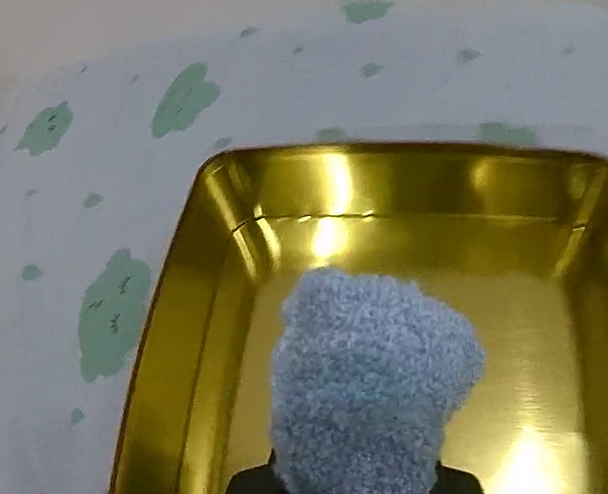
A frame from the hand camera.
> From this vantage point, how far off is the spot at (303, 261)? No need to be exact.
approximately 22 centimetres
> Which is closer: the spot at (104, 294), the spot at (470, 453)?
the spot at (470, 453)
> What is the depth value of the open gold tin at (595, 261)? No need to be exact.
approximately 18 centimetres
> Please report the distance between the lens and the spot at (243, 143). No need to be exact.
approximately 27 centimetres
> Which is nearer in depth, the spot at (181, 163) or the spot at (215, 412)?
the spot at (215, 412)
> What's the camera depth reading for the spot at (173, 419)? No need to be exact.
approximately 16 centimetres
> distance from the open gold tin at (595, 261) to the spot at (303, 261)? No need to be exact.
approximately 13 centimetres
